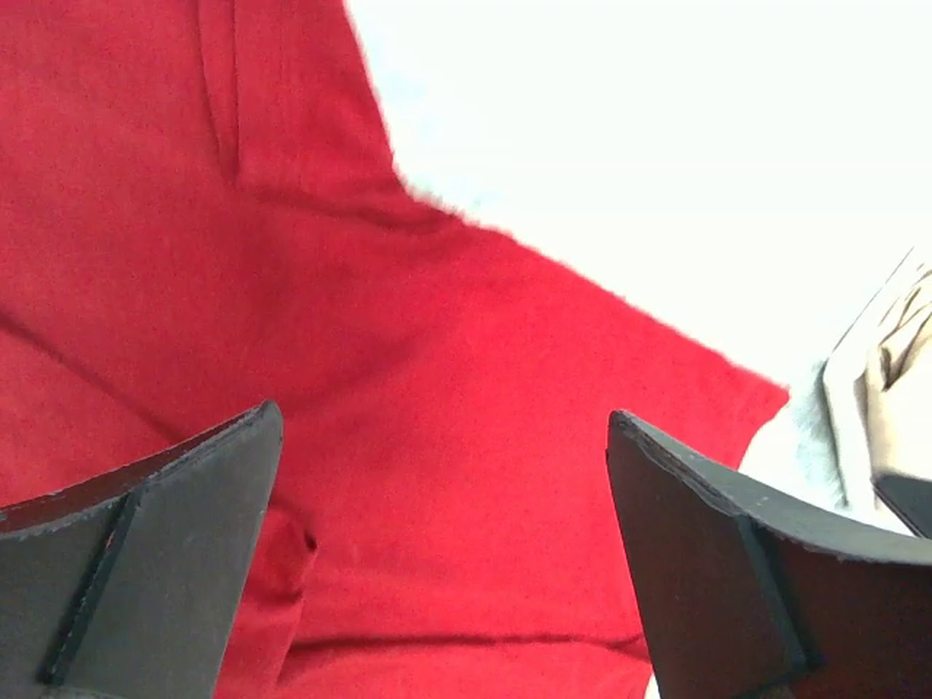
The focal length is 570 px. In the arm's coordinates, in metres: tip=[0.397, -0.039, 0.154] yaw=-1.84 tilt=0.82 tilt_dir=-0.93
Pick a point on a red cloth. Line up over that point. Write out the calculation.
Red cloth: pixel (219, 246)
Where the gripper would land: (287, 324)
Error right in the image ~ -0.028 m
Error up in the image ~ 0.036 m
Image right, in the arm's axes = (cos(yaw), sin(yaw)) = (cos(-1.84), sin(-1.84)) = (-0.266, -0.964)
Image up, in the arm's axes = (-sin(yaw), cos(yaw)) = (0.964, -0.266)
Move = error right * image right + error up * image up = -0.028 * (-0.266, -0.964) + 0.036 * (0.964, -0.266) = (0.042, 0.017) m
New position = tip + move = (0.397, -0.039) + (0.042, 0.017) = (0.439, -0.022) m
Length of the move = sqrt(0.042**2 + 0.017**2) = 0.045 m
Lined up to begin with (within 0.02 m)? 0.045 >= 0.02, so no
